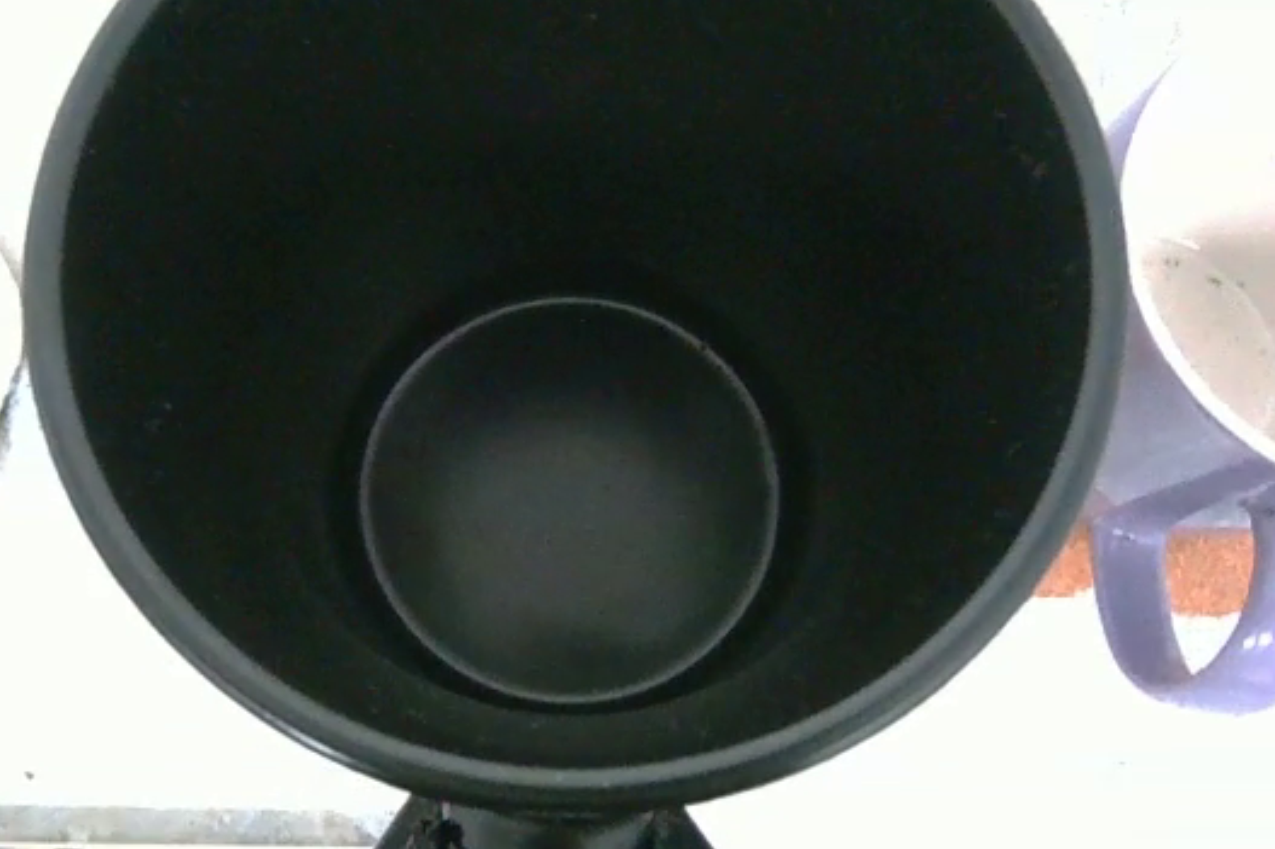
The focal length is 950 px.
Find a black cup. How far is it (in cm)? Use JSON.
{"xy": [574, 337], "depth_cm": 13.1}
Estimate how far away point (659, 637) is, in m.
0.122
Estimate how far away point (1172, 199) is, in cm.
21.0
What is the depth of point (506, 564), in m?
0.126
